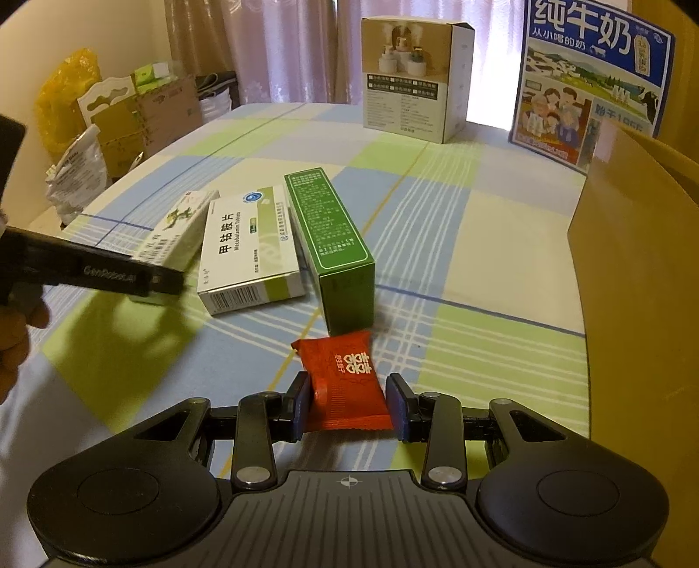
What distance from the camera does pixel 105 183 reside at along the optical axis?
83.7cm

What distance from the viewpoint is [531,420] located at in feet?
0.247

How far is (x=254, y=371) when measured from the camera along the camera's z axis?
0.184m

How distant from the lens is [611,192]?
0.544 feet

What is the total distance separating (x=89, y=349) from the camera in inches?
7.55

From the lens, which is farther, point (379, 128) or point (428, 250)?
point (379, 128)

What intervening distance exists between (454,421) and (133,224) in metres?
0.373

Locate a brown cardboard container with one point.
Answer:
(634,245)

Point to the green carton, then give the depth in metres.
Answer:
(332,232), 0.181 metres

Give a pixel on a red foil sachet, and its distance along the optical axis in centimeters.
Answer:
(343, 385), 15.6 centimeters

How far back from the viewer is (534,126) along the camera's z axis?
384mm

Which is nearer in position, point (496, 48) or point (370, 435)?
point (370, 435)

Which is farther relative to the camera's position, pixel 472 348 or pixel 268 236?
pixel 268 236

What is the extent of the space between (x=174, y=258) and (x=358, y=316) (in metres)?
0.152

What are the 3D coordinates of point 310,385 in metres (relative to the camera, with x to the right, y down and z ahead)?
(-0.018, 0.039, 0.150)

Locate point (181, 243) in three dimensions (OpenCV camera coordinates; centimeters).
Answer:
(-13.4, -4.7, 23.4)

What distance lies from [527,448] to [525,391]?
0.125 m

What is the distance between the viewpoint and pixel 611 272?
16.0 cm

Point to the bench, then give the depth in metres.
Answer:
(481, 245), 0.256 metres

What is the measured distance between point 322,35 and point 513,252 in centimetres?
134.6

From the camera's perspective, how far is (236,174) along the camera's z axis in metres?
0.363
